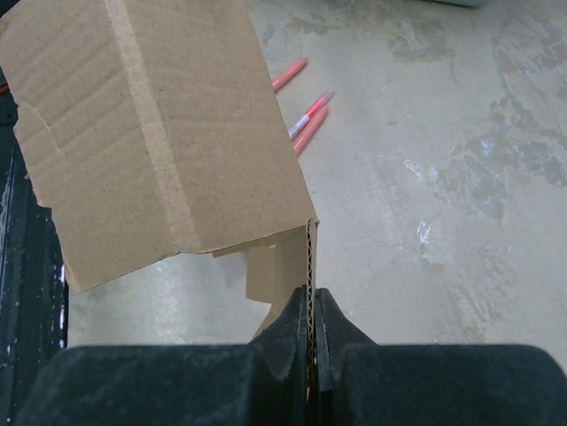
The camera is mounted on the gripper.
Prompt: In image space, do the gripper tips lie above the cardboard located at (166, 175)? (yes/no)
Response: No.

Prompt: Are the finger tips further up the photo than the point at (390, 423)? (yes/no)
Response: Yes.

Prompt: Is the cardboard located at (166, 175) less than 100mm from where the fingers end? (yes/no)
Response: Yes.

